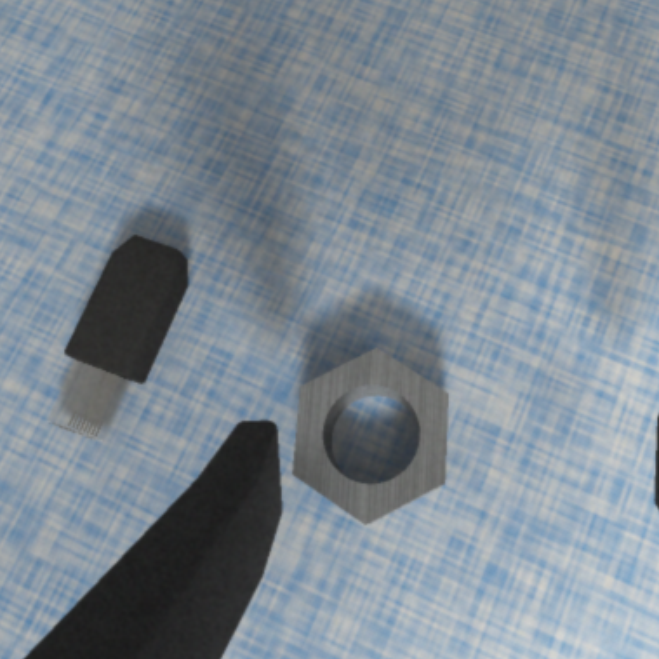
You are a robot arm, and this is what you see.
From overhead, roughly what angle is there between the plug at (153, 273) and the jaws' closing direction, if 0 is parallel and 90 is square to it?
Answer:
Approx. 69°.
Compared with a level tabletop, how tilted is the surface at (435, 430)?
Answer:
Approx. 0°.
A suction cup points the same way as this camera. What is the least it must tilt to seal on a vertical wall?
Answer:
Approx. 76°.
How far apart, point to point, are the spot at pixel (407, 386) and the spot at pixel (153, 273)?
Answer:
Approx. 65 mm.
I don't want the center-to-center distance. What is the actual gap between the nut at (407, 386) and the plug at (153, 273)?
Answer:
Approx. 38 mm.
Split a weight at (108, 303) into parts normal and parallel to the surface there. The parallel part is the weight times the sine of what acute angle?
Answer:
Approx. 0°.
